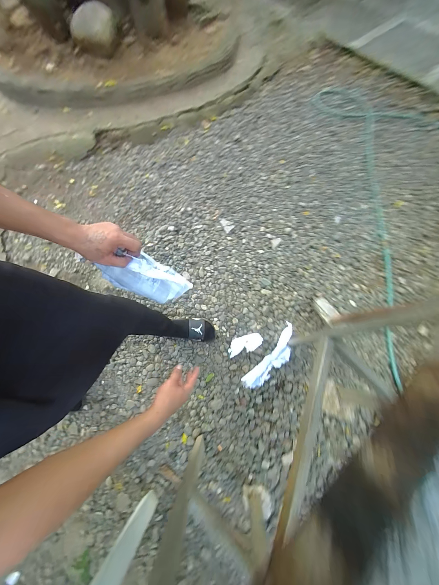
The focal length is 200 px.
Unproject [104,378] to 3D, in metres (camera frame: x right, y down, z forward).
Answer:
(-0.552, 0.412, 0.957)

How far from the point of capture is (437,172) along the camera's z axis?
130.4cm

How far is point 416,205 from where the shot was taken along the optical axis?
4.116 feet

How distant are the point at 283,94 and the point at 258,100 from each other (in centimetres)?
23.2

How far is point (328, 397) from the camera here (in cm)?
88.0

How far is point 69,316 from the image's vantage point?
48.9cm

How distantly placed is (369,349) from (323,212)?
0.829 m

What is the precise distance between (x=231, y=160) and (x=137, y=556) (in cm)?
208.3

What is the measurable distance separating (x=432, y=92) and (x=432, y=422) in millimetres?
2635

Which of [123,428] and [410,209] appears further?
[410,209]

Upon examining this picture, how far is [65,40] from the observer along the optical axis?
1.398m

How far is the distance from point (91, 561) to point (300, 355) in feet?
3.906

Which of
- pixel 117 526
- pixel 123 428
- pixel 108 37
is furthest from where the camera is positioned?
pixel 108 37

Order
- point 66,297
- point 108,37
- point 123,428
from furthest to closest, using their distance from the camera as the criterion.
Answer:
1. point 108,37
2. point 66,297
3. point 123,428

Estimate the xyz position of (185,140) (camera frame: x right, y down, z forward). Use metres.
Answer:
(-0.246, -1.105, 1.445)

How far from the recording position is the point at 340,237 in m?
1.187

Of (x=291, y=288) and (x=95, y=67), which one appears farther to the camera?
(x=95, y=67)

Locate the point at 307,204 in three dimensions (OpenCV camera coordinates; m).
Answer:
(0.565, -0.563, 1.276)

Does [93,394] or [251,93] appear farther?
[251,93]

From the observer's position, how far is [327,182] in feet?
4.388

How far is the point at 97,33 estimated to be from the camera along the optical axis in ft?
4.337

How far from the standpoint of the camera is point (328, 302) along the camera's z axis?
3.424ft

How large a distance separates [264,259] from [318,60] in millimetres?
2097
